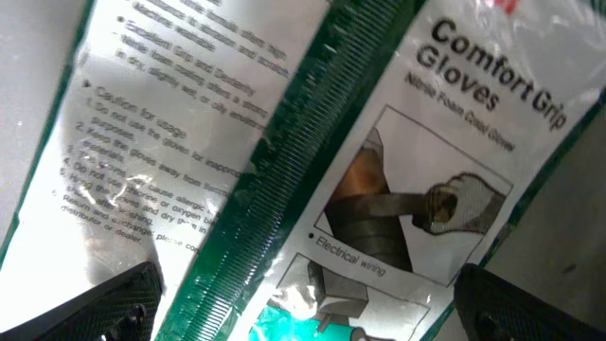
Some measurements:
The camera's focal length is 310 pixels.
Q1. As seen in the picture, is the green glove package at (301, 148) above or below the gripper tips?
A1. above

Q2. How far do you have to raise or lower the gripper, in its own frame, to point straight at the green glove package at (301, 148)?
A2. up by 38 millimeters

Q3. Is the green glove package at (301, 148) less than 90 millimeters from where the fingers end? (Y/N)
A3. Y

